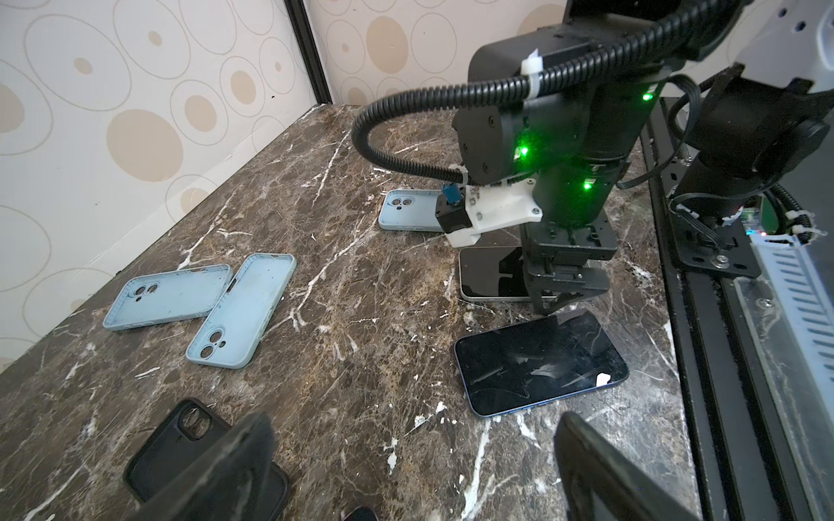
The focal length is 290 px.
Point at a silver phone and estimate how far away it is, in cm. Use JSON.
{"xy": [488, 275], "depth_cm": 34.5}
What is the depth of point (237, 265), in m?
0.414
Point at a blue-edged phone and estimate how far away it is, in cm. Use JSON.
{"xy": [539, 361], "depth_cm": 27.1}
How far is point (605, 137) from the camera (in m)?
0.186
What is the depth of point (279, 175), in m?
0.553
